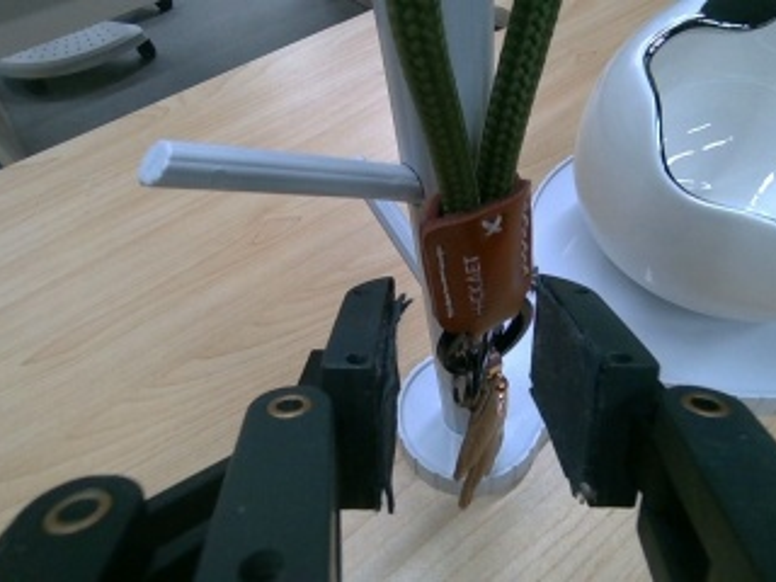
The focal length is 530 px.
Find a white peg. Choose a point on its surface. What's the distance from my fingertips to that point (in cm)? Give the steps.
Where the fingertips would meet: at (457, 326), depth ≈ 11.4 cm
White peg: at (275, 170), depth ≈ 8.3 cm
Forward = object depth - fingertip depth = 8.3 - 11.4 = -3.1 cm
Right of the fingertips ≈ -3.1 cm
Down from the fingertips ≈ -2.6 cm
Straight-line distance = √(forward² + right² + down²) = √((-3.1)² + (-3.1)² + (-2.6)²) = 5.1 cm
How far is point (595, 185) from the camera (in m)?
0.203
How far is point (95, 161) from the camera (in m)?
0.361
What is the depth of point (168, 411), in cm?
23.3
